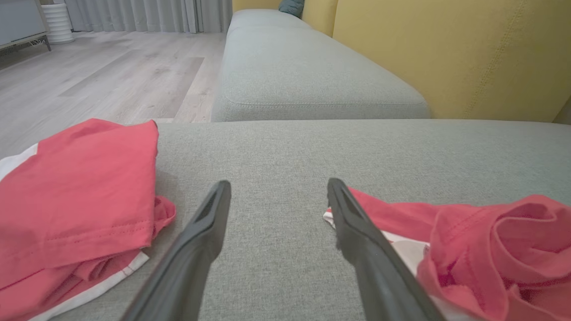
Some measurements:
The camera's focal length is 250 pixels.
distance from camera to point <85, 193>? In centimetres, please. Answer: ~17.8 cm
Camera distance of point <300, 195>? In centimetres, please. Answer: ~25.0 cm
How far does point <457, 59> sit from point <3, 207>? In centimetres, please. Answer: ~83.1 cm
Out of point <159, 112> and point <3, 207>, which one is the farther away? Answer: Point <159, 112>
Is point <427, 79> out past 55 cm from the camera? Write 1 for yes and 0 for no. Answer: 1
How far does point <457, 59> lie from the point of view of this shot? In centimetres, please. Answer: ~61.5 cm
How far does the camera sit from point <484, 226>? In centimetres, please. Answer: ~12.5 cm
